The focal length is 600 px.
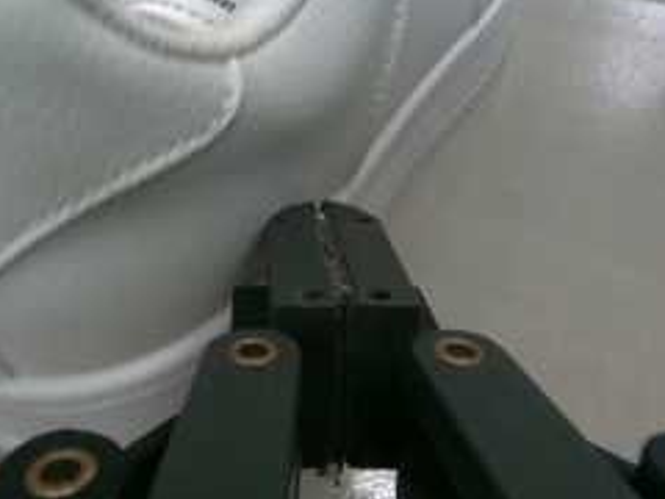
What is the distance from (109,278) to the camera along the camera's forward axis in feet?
0.379

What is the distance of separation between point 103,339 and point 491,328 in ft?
0.304

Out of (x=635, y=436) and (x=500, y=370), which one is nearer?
(x=500, y=370)

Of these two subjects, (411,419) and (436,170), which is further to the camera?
(436,170)

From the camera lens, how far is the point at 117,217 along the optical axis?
110mm

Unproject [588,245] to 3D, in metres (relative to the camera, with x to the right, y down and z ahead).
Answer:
(0.068, -0.001, 0.170)

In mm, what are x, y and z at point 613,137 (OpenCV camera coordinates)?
(86, -35, 194)

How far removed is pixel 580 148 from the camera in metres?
0.192

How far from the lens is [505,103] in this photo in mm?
206

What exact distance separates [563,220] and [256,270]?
0.322ft

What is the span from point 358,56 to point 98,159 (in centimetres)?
4.9

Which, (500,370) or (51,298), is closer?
(500,370)

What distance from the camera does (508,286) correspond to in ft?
0.536

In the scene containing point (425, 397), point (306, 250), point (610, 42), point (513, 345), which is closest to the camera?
point (425, 397)

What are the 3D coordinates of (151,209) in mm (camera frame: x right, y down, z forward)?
(-35, -8, 112)

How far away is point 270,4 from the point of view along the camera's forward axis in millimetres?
91

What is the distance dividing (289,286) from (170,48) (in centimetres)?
3.8

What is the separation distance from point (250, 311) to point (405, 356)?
2.8 centimetres

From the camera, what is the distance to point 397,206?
0.180 metres

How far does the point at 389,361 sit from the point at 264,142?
0.040 metres

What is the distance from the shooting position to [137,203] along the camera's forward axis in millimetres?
111

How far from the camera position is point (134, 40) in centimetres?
8.0

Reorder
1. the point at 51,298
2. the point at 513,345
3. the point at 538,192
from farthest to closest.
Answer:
1. the point at 538,192
2. the point at 513,345
3. the point at 51,298
